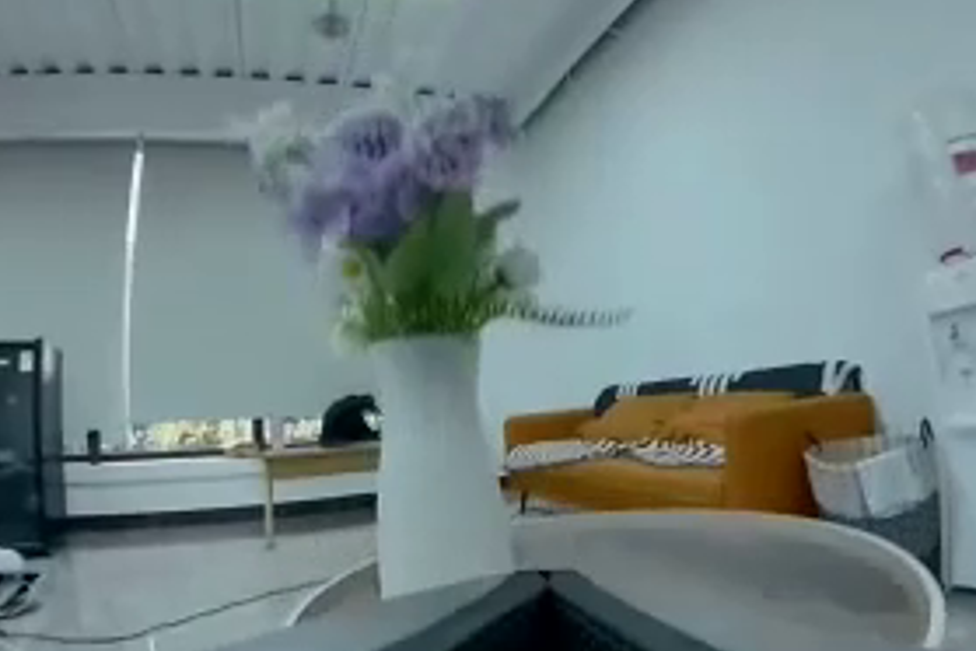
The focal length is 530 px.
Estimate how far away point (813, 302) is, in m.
1.835
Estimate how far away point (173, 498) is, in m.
2.556
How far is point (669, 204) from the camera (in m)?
2.510
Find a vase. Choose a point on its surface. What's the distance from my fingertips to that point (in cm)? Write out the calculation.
Where the fingertips would meet: at (578, 551), depth ≈ 11.0 cm
Vase: at (442, 463), depth ≈ 30.3 cm
Forward = object depth - fingertip depth = 30.3 - 11.0 = 19.3 cm
Right of the fingertips ≈ -6.7 cm
Down from the fingertips ≈ 3.9 cm
Total distance = √(forward² + right² + down²) = √(19.3² + (-6.7)² + 3.9²) = 20.8 cm
